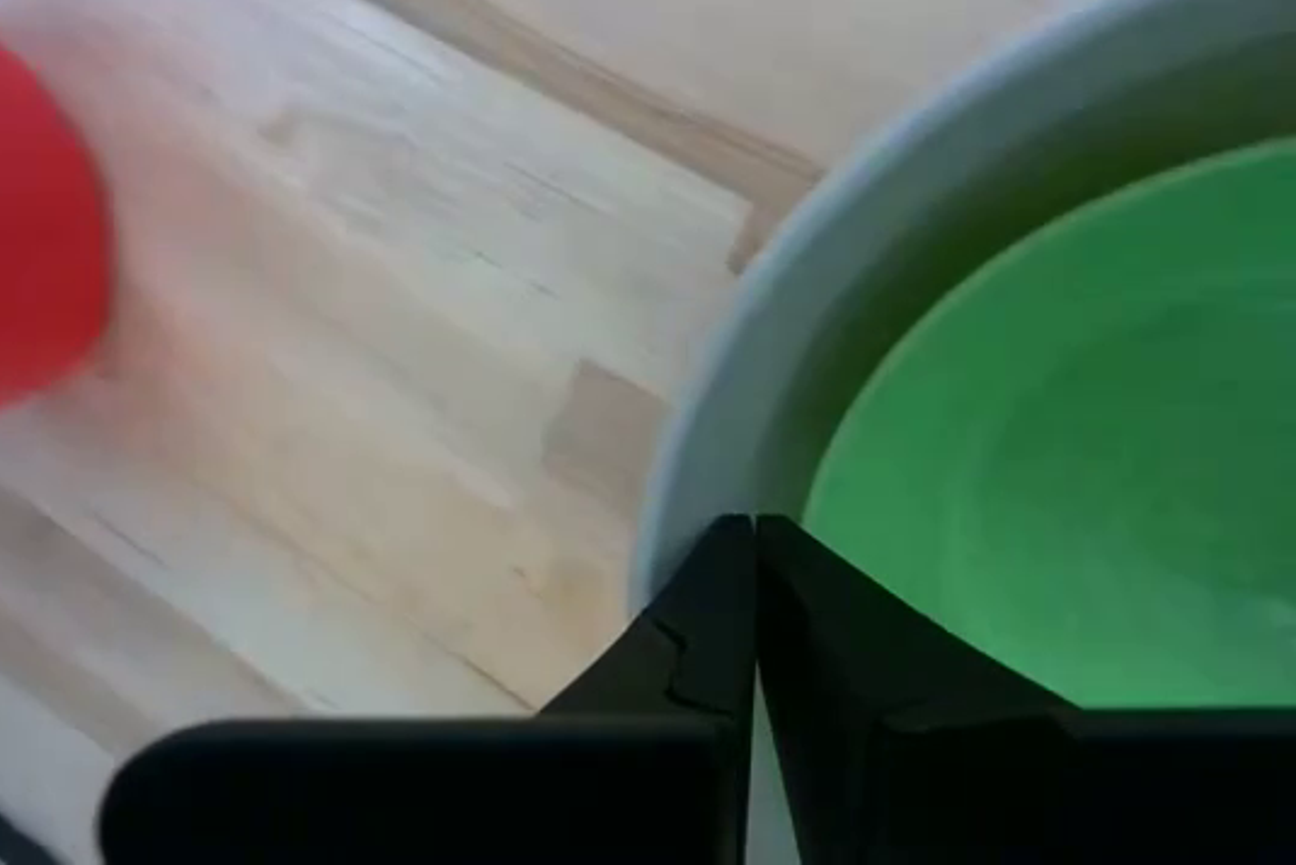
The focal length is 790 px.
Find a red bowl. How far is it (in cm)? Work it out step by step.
Position in the image: (13, 226)
Edge pixels: (15, 59), (15, 398)
Size in pixels = 398 - 59 = 339 px
Physical size ≈ 8.1 cm
Depth = focal length × physical size / size in pixels = 790 × 8.1 / 339 = 18.9 cm
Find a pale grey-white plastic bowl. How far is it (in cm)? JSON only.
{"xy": [1122, 105], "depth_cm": 11.1}
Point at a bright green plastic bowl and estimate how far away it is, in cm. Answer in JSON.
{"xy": [1144, 478], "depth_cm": 13.3}
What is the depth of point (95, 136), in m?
0.192
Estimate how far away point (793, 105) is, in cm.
13.9
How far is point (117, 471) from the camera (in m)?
0.220
